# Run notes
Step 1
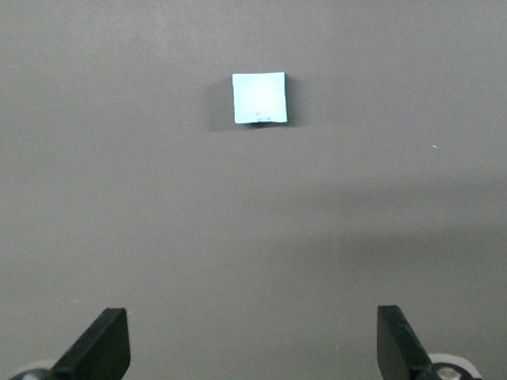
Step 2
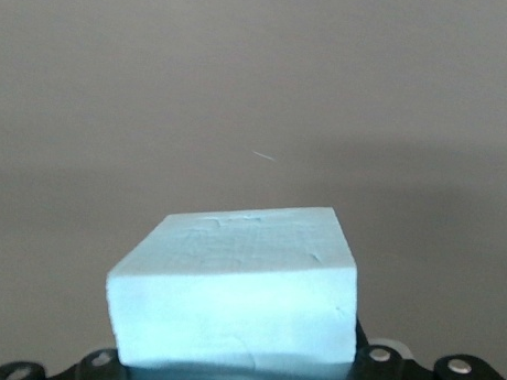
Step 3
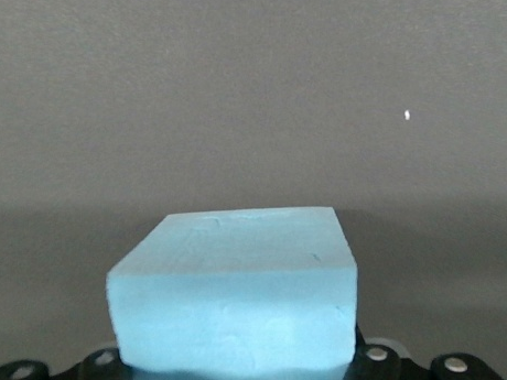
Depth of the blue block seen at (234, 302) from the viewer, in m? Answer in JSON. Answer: {"answer_m": 0.106}
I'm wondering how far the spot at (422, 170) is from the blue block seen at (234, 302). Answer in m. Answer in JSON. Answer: {"answer_m": 0.102}
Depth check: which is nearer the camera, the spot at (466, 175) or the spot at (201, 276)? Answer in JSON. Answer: {"answer": "spot at (201, 276)"}
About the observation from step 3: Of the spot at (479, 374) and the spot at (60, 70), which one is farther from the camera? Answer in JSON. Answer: {"answer": "spot at (60, 70)"}
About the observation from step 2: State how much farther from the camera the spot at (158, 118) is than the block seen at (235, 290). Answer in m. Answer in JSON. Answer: {"answer_m": 0.322}
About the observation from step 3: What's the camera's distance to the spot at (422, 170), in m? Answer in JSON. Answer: {"answer_m": 0.168}
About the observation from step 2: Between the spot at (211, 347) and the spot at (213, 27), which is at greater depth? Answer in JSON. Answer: {"answer": "spot at (213, 27)"}
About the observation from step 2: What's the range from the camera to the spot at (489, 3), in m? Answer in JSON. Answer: {"answer_m": 0.366}
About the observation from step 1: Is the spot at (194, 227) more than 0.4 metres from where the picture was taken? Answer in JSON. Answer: {"answer": true}
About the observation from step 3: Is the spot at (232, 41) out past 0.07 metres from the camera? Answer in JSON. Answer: {"answer": true}
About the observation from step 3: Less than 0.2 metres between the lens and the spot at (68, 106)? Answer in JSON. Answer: {"answer": true}
